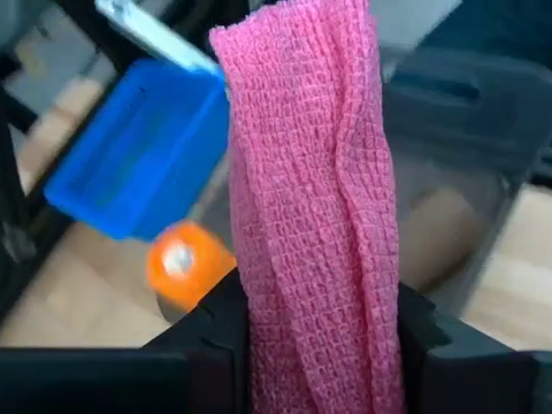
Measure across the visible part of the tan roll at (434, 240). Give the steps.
Physical span ≈ 5.0 cm
Endpoints: (407, 217), (460, 263)
Span in the image = √((460 − 407)² + (263 − 217)²) = 70 px
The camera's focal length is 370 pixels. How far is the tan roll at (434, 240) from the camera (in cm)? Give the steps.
Distance = focal length × physical span / span in the image = 370 × 5.0 / 70 = 26.4 cm
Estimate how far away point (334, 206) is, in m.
0.074
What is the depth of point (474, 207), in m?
0.274
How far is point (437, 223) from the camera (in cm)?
27.9
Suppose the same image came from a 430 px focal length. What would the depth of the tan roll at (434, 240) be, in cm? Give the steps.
Distance = focal length × physical span / span in the image = 430 × 5.0 / 70 = 30.7 cm
